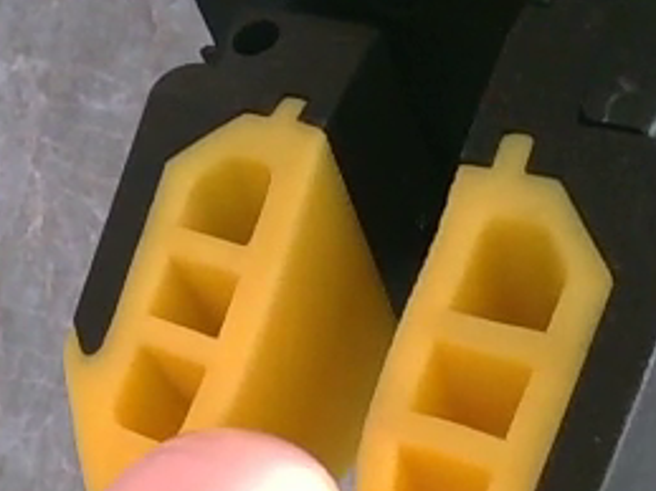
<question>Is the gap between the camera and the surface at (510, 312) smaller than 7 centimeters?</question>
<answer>no</answer>
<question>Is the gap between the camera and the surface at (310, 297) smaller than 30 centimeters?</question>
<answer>yes</answer>
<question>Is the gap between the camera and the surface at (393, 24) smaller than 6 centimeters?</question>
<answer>no</answer>
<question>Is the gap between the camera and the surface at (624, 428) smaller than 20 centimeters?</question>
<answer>yes</answer>
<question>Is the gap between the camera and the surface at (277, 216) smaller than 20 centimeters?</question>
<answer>yes</answer>
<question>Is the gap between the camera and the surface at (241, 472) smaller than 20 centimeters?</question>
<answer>yes</answer>
